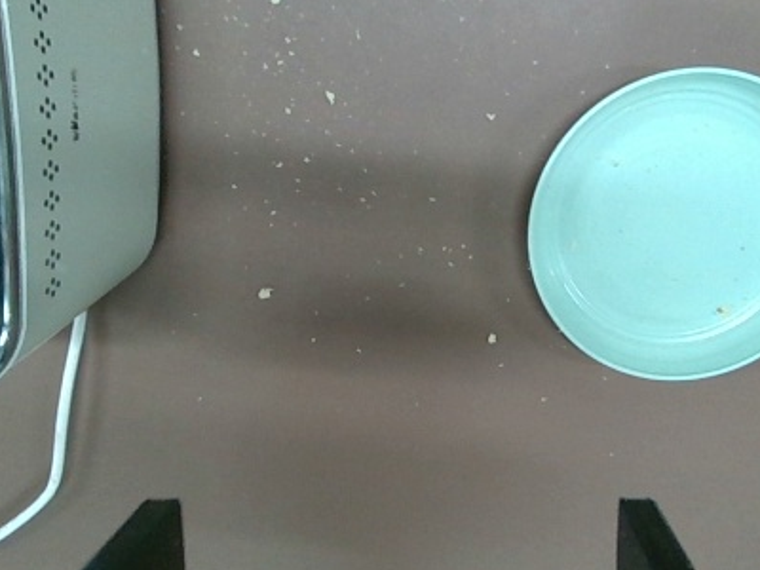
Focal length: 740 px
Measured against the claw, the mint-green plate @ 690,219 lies right.
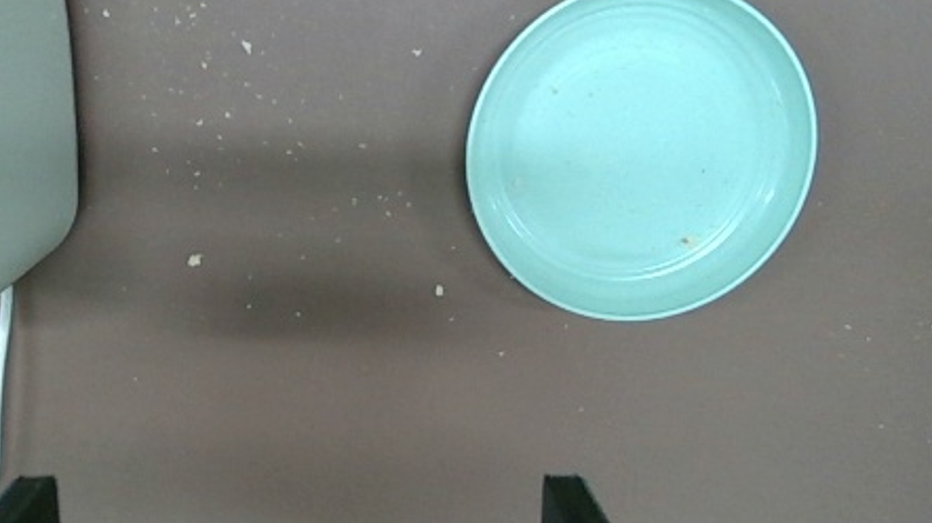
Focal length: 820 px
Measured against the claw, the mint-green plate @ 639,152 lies right.
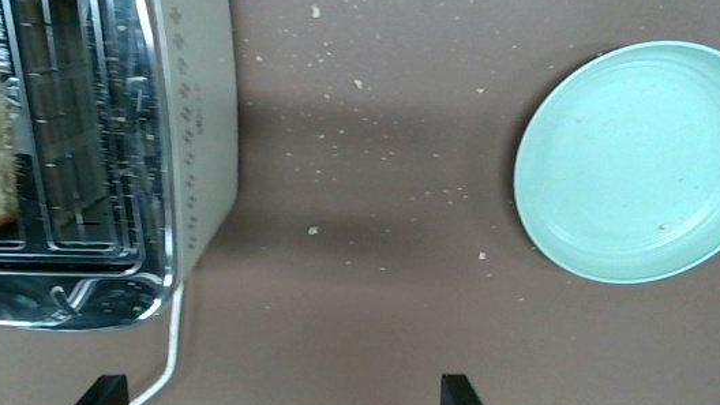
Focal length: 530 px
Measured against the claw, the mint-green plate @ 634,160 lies right.
